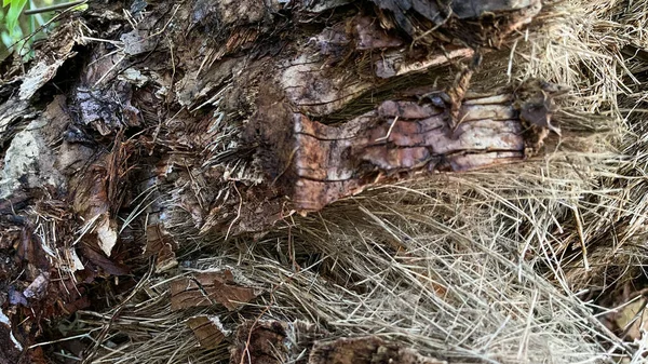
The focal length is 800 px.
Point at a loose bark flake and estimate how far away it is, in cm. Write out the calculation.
Location: (211, 291)
Edges: (171, 292), (258, 290)
Apparent size = sqrt((258 - 171)**2 + (292 - 290)**2) = 87 px
Real size ~ 8.0 cm
Depth = focal length * real size / apparent size = 800 * 8.0 / 87 = 73.6 cm
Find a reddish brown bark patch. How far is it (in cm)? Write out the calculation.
Location: (206, 331)
Edges: (190, 318), (221, 341)
Apparent size = sqrt((221 - 190)**2 + (341 - 318)**2) = 39 px
Real size ~ 3.6 cm
Depth = focal length * real size / apparent size = 800 * 3.6 / 39 = 73.8 cm
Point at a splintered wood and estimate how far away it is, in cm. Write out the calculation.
Location: (408, 144)
Edges: (292, 165), (549, 116)
Apparent size = sqrt((549 - 292)**2 + (165 - 116)**2) = 262 px
Real size ~ 20.9 cm
Depth = focal length * real size / apparent size = 800 * 20.9 / 262 = 63.8 cm
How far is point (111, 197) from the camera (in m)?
0.748
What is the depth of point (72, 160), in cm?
76.9
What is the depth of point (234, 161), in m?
0.700
